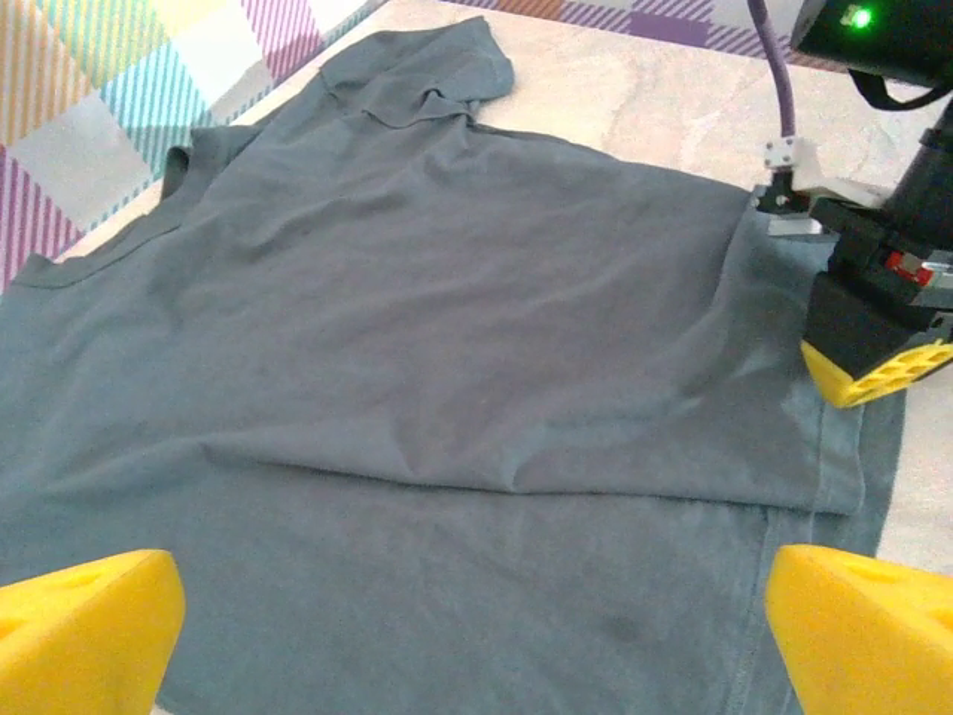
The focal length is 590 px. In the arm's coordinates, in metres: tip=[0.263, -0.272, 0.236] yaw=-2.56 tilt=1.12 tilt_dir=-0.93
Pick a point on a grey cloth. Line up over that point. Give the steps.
Grey cloth: at (448, 391)
Where the gripper would land: below the picture
Error right in the picture ≈ -0.038 m
Error up in the picture ≈ 0.181 m
Picture right, in the arm's axes = (cos(yaw), sin(yaw)) = (cos(-2.56), sin(-2.56)) = (-0.836, -0.549)
Picture up, in the arm's axes = (-sin(yaw), cos(yaw)) = (0.549, -0.836)
Move = error right * picture right + error up * picture up = -0.038 * (-0.836, -0.549) + 0.181 * (0.549, -0.836) = (0.131, -0.130) m
Goal = tip + move = (0.263, -0.272) + (0.131, -0.130) = (0.394, -0.402) m
Distance to move = sqrt(0.131^2 + (-0.130)^2) = 0.185 m
Lined up before the move (within 0.02 m)? 0.185 >= 0.02, so no
